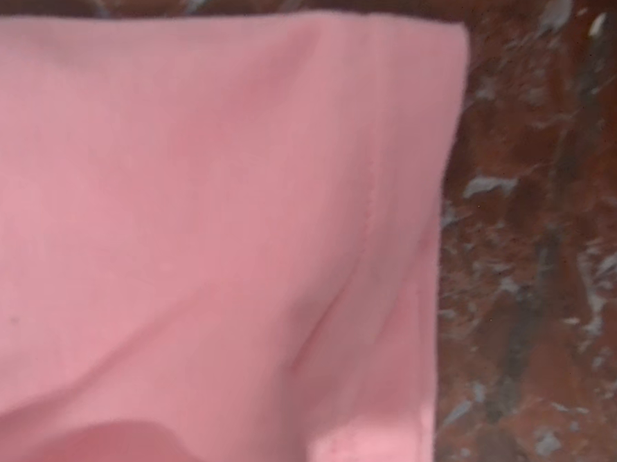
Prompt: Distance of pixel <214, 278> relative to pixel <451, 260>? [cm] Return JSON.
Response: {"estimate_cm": 6.1}

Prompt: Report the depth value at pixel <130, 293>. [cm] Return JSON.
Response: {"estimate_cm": 11.4}

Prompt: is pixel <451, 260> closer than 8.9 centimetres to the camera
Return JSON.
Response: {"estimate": false}

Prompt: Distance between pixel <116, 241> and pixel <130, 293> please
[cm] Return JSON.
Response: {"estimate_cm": 1.2}

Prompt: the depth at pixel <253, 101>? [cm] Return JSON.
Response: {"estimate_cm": 11.1}

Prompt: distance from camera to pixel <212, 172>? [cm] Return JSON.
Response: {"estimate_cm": 11.2}

